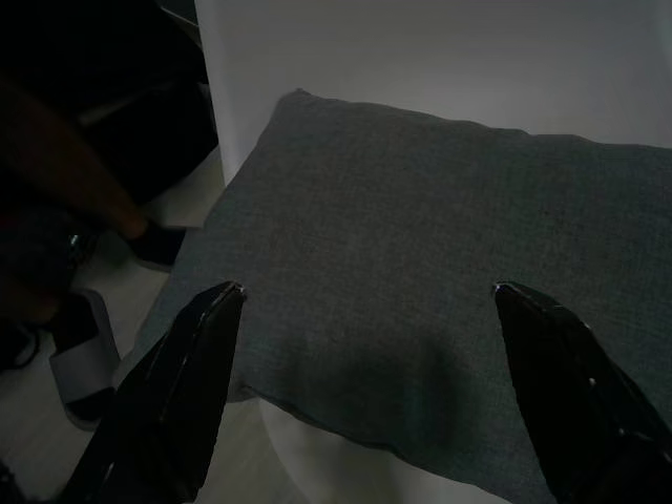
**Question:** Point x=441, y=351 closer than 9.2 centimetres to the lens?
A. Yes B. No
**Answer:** B

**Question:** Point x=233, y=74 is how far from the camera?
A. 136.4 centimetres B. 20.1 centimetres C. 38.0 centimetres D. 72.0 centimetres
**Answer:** C

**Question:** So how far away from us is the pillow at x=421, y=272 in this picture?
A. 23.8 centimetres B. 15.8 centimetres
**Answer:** A

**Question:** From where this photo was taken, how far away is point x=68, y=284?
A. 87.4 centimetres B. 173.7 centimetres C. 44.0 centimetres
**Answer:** A

